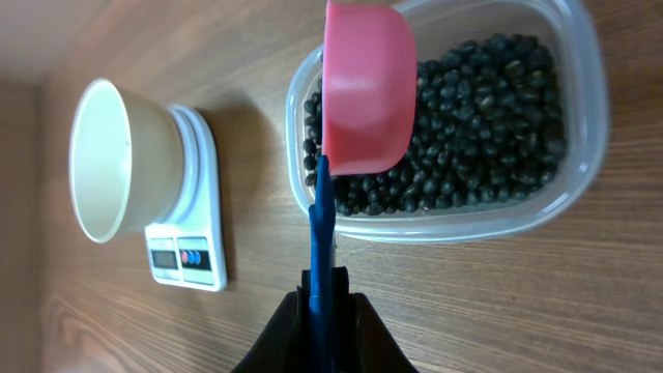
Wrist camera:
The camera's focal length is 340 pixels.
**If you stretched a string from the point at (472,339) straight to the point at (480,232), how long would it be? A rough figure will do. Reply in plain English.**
Straight-line distance, the point at (472,339) to the point at (480,232): 11 cm.

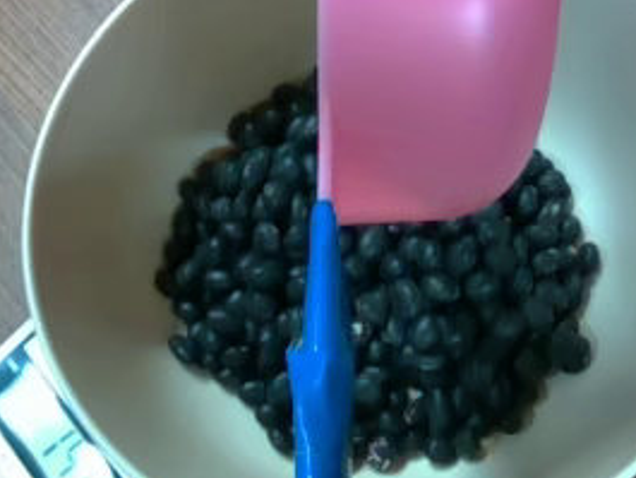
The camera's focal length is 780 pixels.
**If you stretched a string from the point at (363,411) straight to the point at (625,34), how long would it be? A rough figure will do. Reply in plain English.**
Straight-line distance, the point at (363,411) to the point at (625,34): 12 cm.

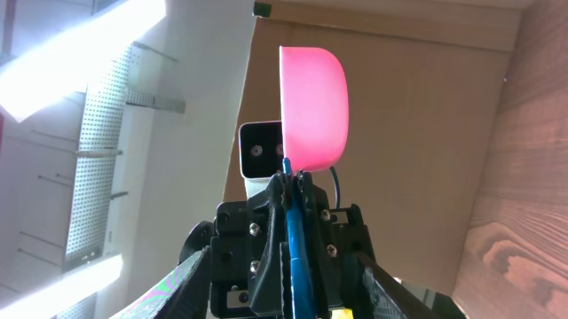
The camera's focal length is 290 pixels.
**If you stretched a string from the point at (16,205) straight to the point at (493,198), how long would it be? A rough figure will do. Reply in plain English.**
Straight-line distance, the point at (16,205) to the point at (493,198): 279 cm.

